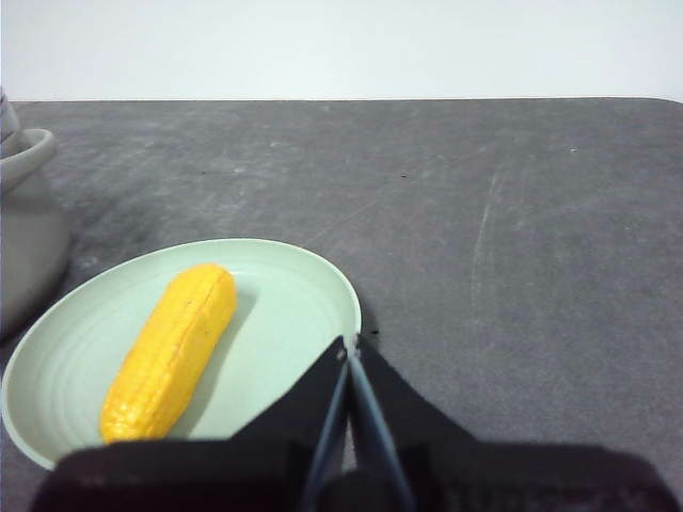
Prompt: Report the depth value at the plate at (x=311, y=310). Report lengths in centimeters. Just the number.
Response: 32.6

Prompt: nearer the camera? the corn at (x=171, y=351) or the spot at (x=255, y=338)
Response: corn at (x=171, y=351)

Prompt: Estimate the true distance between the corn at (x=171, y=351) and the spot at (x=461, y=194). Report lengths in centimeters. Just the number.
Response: 32.1

